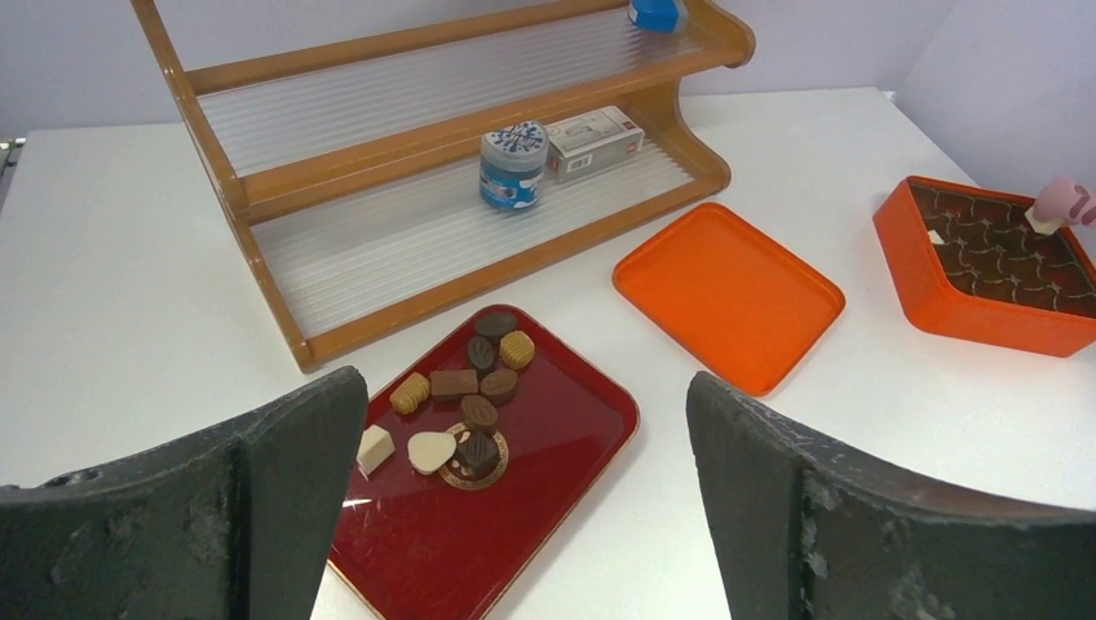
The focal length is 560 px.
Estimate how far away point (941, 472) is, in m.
0.474
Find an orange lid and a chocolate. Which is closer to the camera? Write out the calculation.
Orange lid: pixel (724, 289), depth ≈ 56.3 cm
Chocolate: pixel (477, 410), depth ≈ 43.3 cm
Comparison: 43.3 < 56.3
Answer: chocolate
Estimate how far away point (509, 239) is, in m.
0.561
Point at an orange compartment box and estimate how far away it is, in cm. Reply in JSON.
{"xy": [994, 283], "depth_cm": 56.2}
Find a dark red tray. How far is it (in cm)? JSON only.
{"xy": [436, 545], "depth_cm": 38.5}
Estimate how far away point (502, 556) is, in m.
0.387
